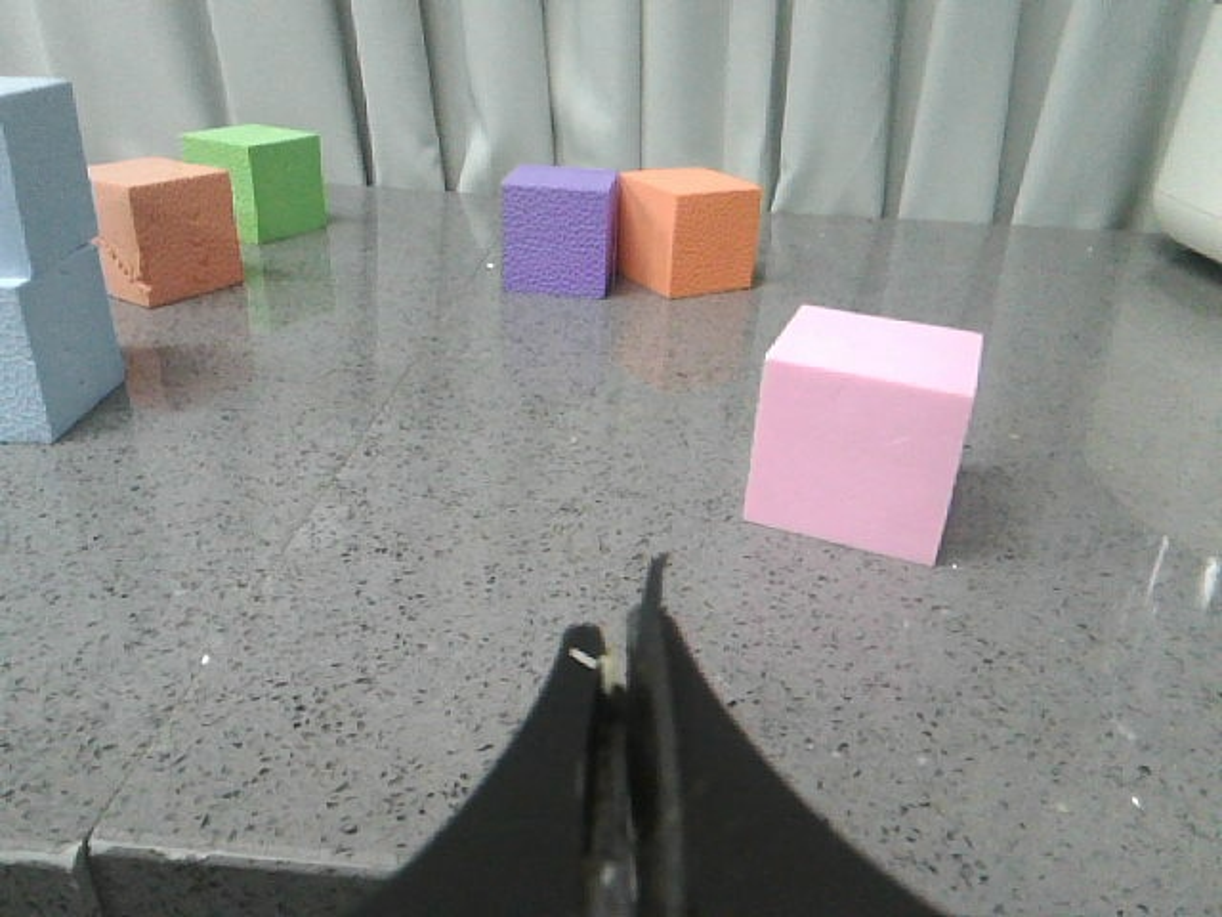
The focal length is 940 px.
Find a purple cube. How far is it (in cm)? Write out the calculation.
Pixel: (558, 209)
Edges: (556, 294), (561, 166)
Size in the image = √((561 - 556)² + (294 - 166)²) = 128 px
Actual size ≈ 7.6 cm
Depth = focal length · actual size / size in the image = 940 · 7.6 / 128 = 55.8 cm
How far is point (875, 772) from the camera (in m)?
0.219
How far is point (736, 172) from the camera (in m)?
0.741
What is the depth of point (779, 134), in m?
0.735
